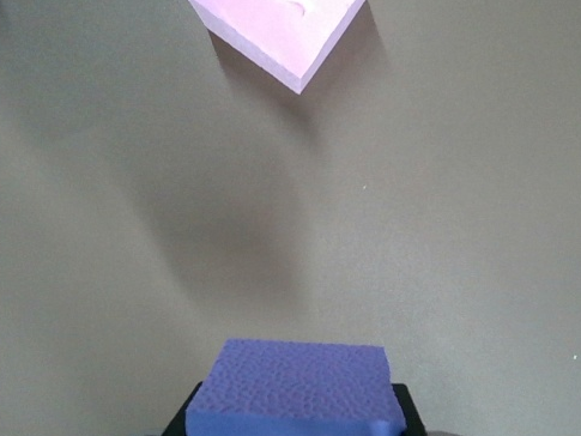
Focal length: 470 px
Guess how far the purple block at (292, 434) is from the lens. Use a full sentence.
The distance between the lens and the purple block at (292, 434) is 12.0 cm.
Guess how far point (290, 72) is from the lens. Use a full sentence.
The distance between the lens and point (290, 72) is 20.2 cm.
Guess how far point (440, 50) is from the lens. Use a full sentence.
The distance between the lens and point (440, 50) is 25.2 cm.
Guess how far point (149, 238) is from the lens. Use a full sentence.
The distance between the lens and point (149, 238) is 27.1 cm.
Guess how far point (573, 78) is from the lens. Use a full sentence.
The distance between the lens and point (573, 78) is 25.2 cm.
